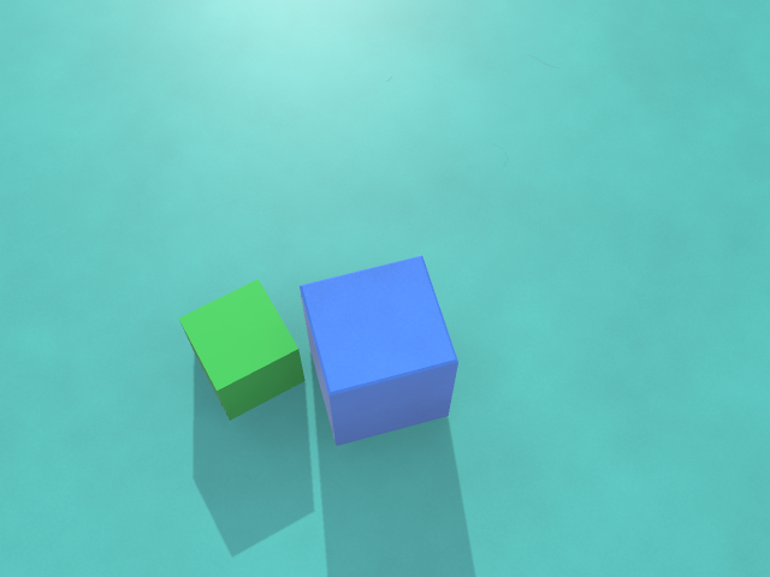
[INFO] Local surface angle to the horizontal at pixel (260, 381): 90 degrees
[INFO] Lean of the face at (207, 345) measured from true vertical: 90 degrees
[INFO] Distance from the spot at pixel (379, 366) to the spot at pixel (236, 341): 6 centimetres
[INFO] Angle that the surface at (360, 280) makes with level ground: 0 degrees
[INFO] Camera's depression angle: 64 degrees
